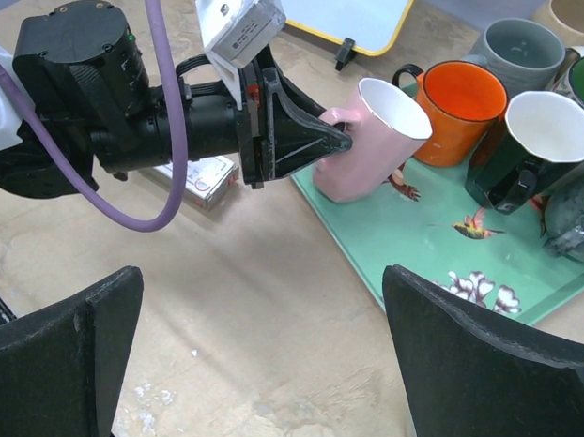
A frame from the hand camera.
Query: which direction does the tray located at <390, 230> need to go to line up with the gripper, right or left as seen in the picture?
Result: Left.
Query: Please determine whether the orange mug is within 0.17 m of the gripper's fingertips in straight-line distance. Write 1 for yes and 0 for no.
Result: 0
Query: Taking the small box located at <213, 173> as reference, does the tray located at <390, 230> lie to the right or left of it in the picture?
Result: Right.
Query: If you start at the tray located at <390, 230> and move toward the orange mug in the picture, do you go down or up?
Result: Up.
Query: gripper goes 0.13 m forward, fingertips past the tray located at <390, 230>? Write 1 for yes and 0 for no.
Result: 0
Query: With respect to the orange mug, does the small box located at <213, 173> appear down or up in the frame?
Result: Down.
